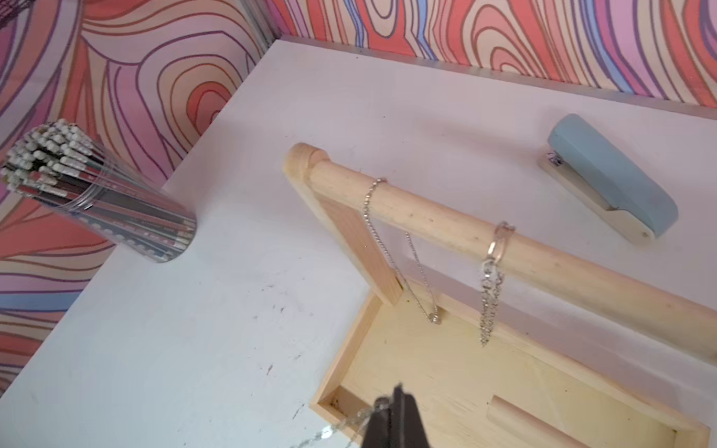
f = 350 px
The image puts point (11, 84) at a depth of 472 millimetres.
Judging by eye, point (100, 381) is 482 millimetres from the camera.
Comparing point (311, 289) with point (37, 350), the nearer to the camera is point (311, 289).
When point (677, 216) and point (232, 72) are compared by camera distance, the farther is point (232, 72).
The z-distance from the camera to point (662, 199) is 324 millimetres.
